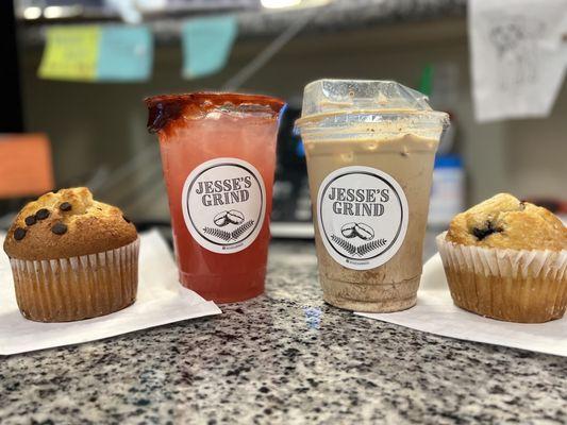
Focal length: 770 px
I need the width of the yellow sticky note at 70,53.
=> Roughly 3.2in.
how long the muffin top at 67,226 in real life
=> Roughly 3.3in.
How far is the white paper muffin liner at 77,285 from where the picture was taken?
=> Roughly 20.3in.
what is distance of the iced latte drink at 369,188 to the camera
=> Roughly 19.7in.
Which has the bigger maximum extent, the iced latte drink at 369,188 or the white paper muffin liner at 77,285?
=> The iced latte drink.
What is the real-world size of the domed plastic lid at 361,98 at its longest?
=> Roughly 3.7in.
